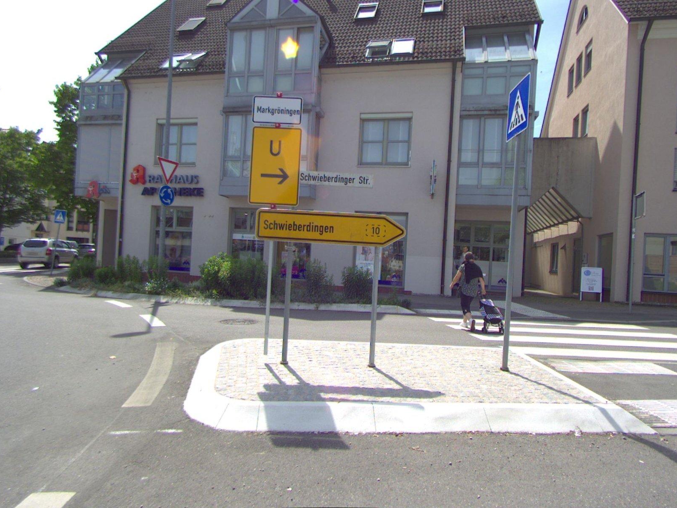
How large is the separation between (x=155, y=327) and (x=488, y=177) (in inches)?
440

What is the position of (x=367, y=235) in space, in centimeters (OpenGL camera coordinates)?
(33, 20, -482)

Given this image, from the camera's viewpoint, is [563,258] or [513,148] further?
[563,258]

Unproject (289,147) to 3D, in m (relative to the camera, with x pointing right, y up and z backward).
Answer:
(-0.59, 1.21, -4.91)

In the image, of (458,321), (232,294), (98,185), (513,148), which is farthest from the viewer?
(98,185)

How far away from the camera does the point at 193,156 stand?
15.8 metres

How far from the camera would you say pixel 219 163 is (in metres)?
14.8

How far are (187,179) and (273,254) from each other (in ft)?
14.3

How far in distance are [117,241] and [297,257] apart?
23.8 feet

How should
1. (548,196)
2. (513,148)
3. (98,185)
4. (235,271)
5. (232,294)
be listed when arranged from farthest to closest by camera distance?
1. (548,196)
2. (98,185)
3. (232,294)
4. (235,271)
5. (513,148)

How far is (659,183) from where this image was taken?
1407cm

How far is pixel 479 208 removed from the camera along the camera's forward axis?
1530 cm

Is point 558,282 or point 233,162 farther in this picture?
point 558,282

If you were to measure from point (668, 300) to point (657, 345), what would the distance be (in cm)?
829

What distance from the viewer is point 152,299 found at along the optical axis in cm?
1102

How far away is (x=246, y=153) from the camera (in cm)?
492

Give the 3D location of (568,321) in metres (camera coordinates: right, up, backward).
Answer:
(5.10, -1.43, -9.32)

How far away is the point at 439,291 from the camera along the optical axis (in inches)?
542

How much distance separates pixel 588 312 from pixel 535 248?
1524 centimetres

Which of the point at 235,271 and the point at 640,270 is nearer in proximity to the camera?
the point at 235,271

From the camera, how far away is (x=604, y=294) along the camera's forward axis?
1471 centimetres

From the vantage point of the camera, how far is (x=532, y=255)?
82.9ft

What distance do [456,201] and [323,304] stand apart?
657cm
